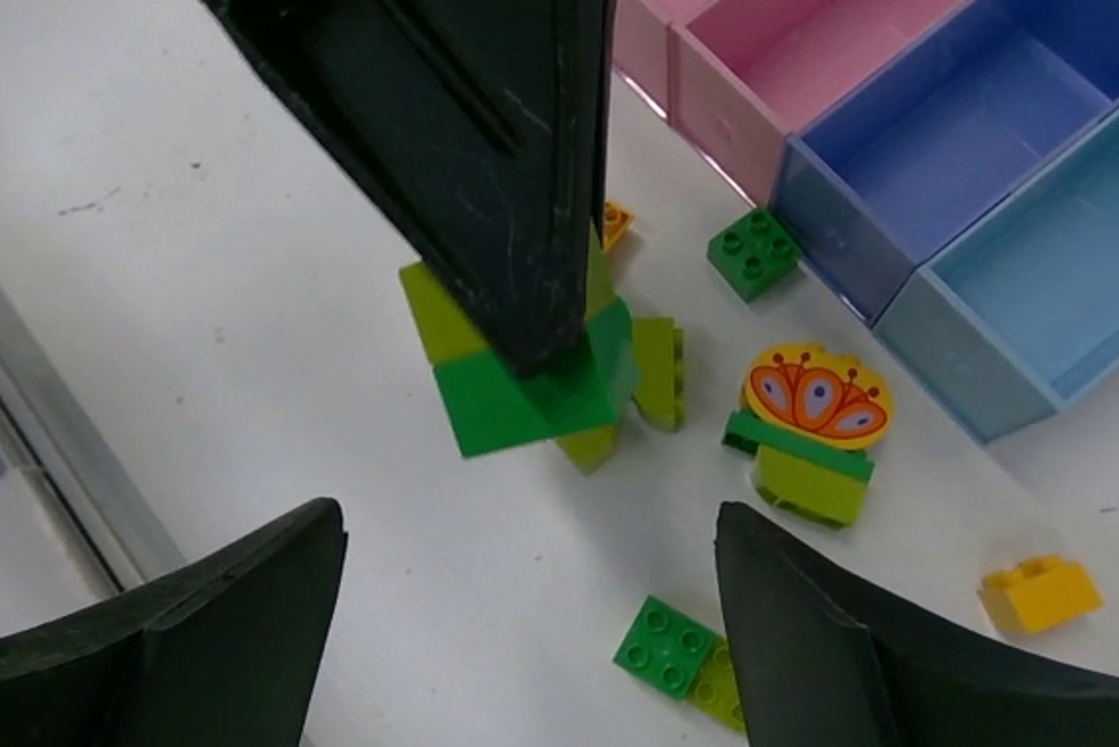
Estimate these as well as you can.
to get centred horizontally in the frame, the pink bin seen at [813, 18] needs to go left.
compared to the small green brick seen at [664, 650], the light blue bin seen at [1020, 316] is more to the right in this shot.
In the frame, the pink bin seen at [813, 18] relative to the orange-yellow brick seen at [1042, 593] is on the left.
The light blue bin seen at [1020, 316] is the target; the vertical direction the pink bin seen at [813, 18] needs to travel in the image is down.
The answer for where the small green brick seen at [664, 650] is vertically in the image relative to the pink bin seen at [813, 18] is down.
Sliding the light blue bin seen at [1020, 316] over to the orange-yellow brick seen at [1042, 593] would move it in the image in this vertical direction: down.
